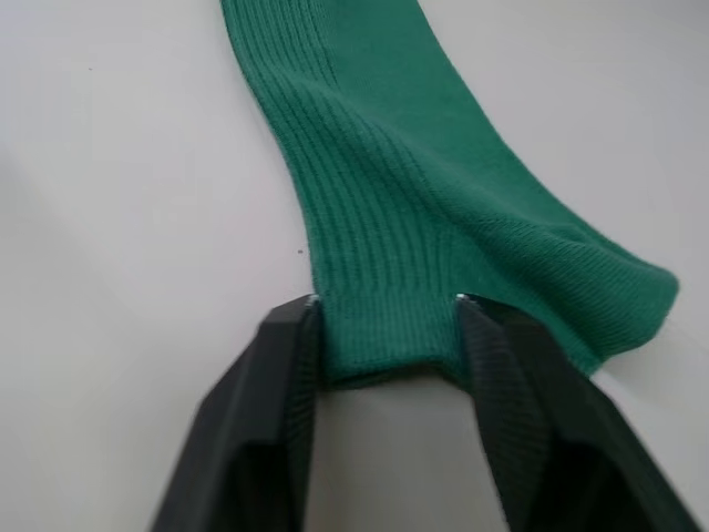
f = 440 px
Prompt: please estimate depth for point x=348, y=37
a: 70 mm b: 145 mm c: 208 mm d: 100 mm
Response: b

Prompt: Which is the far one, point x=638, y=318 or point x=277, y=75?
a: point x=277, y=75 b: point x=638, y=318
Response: a

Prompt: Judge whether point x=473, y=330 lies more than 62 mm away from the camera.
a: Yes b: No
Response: a

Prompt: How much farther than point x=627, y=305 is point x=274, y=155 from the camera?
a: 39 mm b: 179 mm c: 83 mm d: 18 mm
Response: a

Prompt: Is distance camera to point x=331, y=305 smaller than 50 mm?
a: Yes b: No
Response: b

